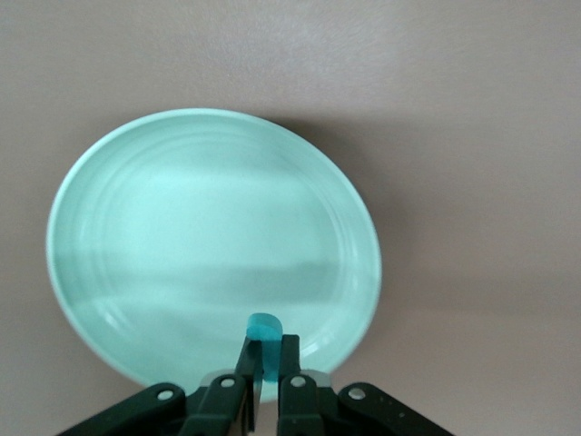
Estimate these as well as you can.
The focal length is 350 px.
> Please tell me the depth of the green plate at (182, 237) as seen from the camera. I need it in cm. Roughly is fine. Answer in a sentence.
The green plate at (182, 237) appears at a camera distance of 22cm.
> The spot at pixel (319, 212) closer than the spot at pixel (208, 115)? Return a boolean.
false
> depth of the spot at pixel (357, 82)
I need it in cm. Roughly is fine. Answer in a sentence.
The range from the camera to the spot at pixel (357, 82) is 20cm.
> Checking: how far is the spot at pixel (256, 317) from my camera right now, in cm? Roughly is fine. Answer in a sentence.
Along the camera's viewing axis, the spot at pixel (256, 317) is 16cm out.
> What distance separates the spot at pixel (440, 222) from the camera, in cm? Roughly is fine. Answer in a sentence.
The image puts the spot at pixel (440, 222) at a depth of 22cm.
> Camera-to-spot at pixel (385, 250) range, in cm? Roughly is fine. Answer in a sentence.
The spot at pixel (385, 250) has a depth from the camera of 23cm.
